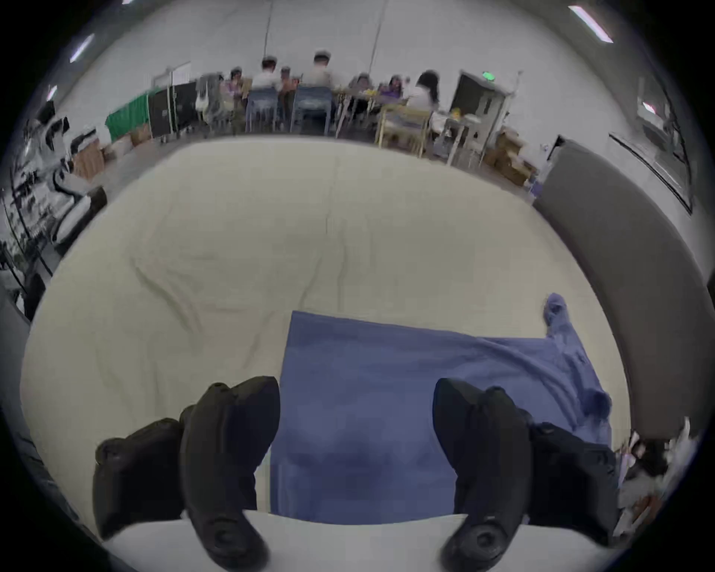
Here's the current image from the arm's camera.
I'd like the distance from the camera to point (x=343, y=162). In mm, please. Roughly is fine. Number only.

597

Guess how far point (x=418, y=294) is from the lens. In mm, please. Roughly is fine. Number only.

308

Is point (x=280, y=329) less than 100 mm from the camera?

No

